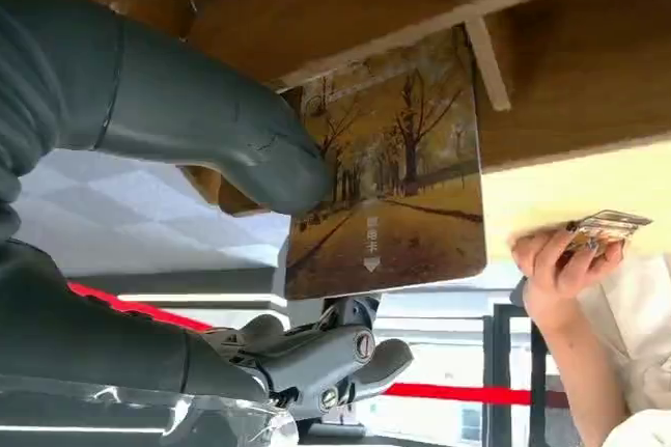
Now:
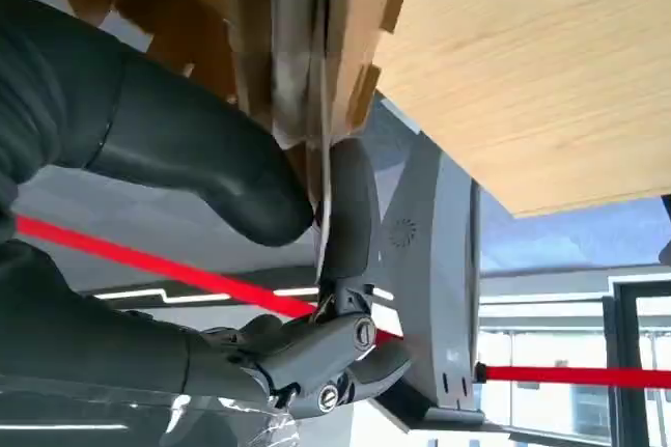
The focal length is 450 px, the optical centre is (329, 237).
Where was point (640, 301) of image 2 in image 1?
[513, 320]
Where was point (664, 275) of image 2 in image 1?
hidden
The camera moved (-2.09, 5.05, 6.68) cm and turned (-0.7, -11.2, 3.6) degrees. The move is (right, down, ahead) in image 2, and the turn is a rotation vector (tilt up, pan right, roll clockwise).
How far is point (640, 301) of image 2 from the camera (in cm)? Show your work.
In image 1: (513, 320)
Lens distortion: small
Without the rotation = (513, 320) rotated by (0.7, 11.2, -3.6) degrees = (631, 307)
Parallax in x = 631 - 640 = -9 px, too small to triangulate
Depth ≈ 299.8 cm
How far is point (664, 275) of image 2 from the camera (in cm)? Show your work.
In image 1: hidden, so can't triangulate
Depth ≈ 275.9 cm
